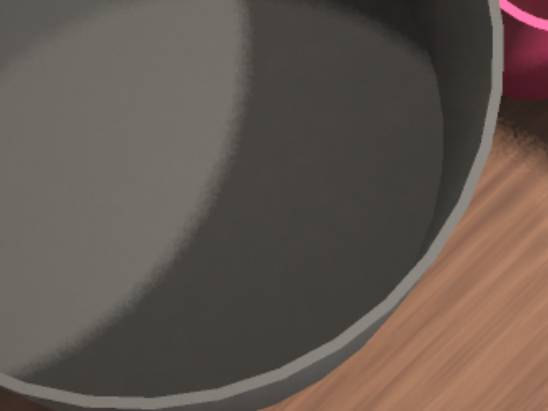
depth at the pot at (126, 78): 62.0 centimeters.
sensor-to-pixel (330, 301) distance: 60.6 centimeters.
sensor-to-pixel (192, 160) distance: 61.5 centimeters.
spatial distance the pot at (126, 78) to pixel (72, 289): 7.3 centimeters.
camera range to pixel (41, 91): 61.9 centimeters.
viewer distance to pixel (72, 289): 60.7 centimeters.
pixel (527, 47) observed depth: 56.5 centimeters.
